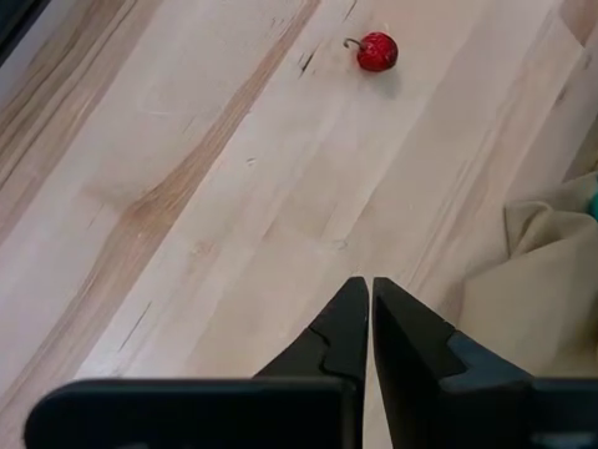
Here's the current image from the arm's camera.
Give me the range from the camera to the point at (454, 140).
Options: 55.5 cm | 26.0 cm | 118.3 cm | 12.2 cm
26.0 cm
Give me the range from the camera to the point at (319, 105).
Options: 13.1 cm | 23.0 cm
23.0 cm
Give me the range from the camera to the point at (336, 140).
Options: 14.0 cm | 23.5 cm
23.5 cm
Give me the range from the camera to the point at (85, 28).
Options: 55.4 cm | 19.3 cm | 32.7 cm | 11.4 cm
19.3 cm
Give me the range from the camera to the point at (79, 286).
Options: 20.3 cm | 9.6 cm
20.3 cm
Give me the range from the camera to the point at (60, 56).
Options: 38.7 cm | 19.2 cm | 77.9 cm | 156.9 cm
19.2 cm
